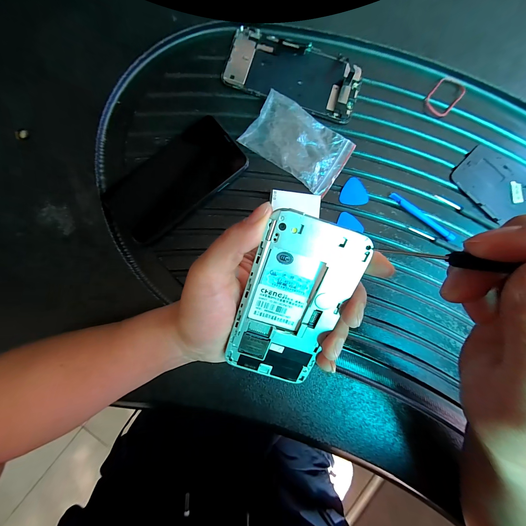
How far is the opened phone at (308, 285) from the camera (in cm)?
15.0
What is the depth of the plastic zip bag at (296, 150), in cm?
25.0
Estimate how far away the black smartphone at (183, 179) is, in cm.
24.7
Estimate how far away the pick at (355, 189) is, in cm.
25.7
